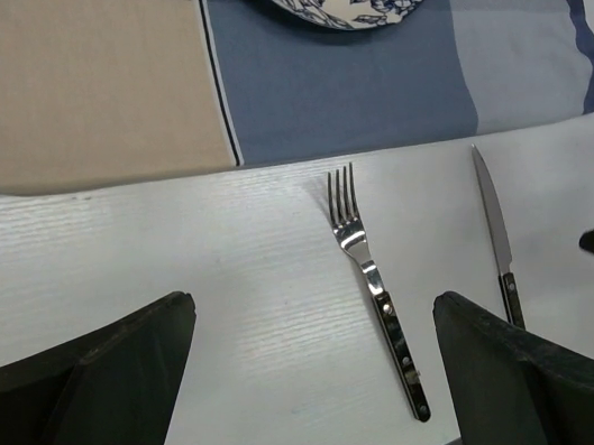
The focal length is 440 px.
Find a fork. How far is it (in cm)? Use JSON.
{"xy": [346, 222], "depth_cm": 32.2}
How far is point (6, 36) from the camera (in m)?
0.228
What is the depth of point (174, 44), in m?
0.266
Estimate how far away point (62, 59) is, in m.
0.239
